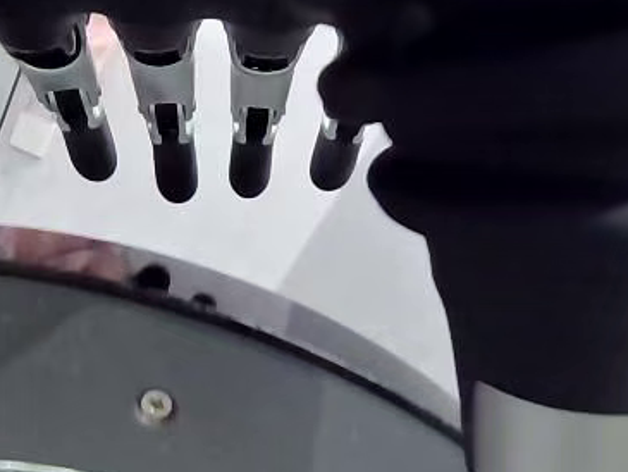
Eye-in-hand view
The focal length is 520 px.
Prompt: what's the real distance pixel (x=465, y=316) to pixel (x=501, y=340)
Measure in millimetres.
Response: The Euclidean distance from pixel (x=465, y=316) to pixel (x=501, y=340) measures 6 mm.

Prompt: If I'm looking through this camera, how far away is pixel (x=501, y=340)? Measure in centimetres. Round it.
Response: Pixel (x=501, y=340) lies at roughly 7 cm from the camera.

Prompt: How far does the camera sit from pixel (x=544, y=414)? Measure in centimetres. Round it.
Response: From the lens, pixel (x=544, y=414) is about 8 cm away.

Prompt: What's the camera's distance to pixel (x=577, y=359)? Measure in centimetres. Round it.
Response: The estimated depth of pixel (x=577, y=359) from the camera is 7 cm.

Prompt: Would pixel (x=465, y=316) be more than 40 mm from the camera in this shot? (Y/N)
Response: Y

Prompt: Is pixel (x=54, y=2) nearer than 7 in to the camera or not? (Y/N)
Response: Y

